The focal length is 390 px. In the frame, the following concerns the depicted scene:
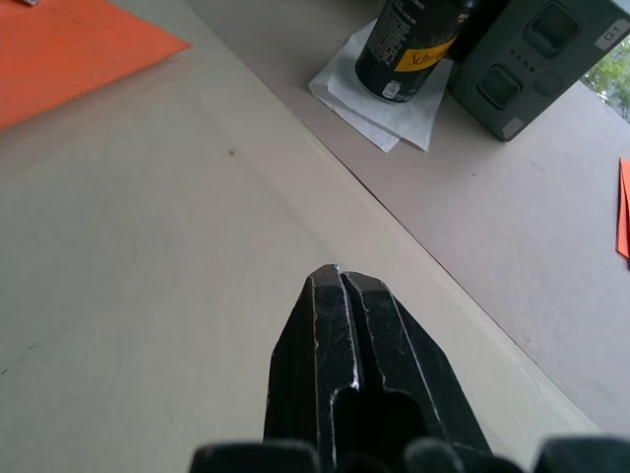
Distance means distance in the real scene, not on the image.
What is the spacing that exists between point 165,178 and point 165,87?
74mm

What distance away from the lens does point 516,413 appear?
0.23m

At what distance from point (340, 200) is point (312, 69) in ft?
0.40

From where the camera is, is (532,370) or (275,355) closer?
(275,355)

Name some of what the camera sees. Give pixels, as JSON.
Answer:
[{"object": "paper", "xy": [68, 49]}]

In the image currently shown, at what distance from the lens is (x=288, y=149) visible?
0.26 m

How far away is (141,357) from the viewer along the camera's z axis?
0.17m

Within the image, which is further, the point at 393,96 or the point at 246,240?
the point at 393,96

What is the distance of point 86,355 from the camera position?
0.16 m

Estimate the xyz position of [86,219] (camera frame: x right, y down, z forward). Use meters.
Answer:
(-0.114, -0.007, 0.189)

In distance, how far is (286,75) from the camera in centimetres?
29.6

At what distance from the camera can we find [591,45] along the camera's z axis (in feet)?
0.90

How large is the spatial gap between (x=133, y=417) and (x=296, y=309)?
0.12 metres

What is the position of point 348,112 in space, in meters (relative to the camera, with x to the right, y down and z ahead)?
(0.026, -0.093, 0.296)

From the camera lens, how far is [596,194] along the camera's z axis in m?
0.38

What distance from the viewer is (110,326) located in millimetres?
170

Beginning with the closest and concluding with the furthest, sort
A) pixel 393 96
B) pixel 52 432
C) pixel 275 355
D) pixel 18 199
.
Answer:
pixel 275 355 < pixel 52 432 < pixel 18 199 < pixel 393 96
